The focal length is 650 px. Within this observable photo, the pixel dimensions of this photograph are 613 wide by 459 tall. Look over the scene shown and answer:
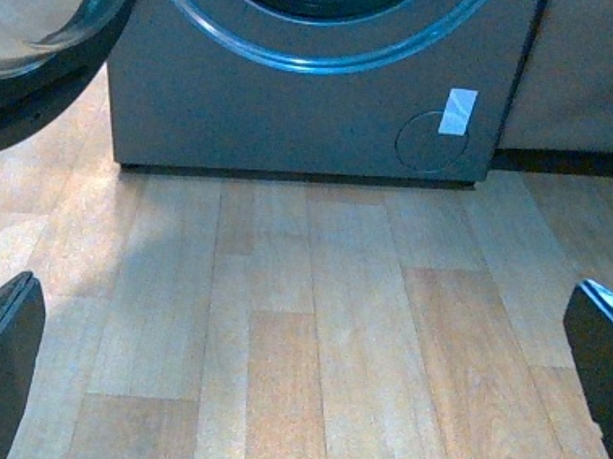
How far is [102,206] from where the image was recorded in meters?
0.99

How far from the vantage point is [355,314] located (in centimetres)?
87.4

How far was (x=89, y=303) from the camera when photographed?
2.722 feet

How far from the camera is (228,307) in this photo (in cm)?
85.6

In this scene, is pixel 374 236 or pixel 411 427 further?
pixel 374 236

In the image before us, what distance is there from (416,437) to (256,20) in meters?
0.57

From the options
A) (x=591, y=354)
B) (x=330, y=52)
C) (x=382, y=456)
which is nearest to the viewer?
(x=591, y=354)

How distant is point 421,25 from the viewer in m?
0.91

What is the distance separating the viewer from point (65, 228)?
3.083ft

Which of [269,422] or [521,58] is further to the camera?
[521,58]

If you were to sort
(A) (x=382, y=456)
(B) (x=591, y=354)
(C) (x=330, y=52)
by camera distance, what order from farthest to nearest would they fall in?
(C) (x=330, y=52) → (A) (x=382, y=456) → (B) (x=591, y=354)

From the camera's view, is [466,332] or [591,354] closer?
[591,354]

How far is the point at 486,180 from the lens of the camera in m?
1.16

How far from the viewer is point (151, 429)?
27.65 inches

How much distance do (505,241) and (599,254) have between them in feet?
0.46

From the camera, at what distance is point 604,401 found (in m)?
0.10

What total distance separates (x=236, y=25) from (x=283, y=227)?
31.2 cm

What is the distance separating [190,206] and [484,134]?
1.566ft

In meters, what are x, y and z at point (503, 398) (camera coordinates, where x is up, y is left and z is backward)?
(-0.195, -0.227, -0.795)

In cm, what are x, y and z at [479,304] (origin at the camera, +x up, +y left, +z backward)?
(-10.0, -23.2, -91.6)

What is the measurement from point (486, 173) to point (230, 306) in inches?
19.78

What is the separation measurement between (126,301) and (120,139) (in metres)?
0.30

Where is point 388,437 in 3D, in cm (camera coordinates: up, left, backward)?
(-22.5, -8.8, -73.5)
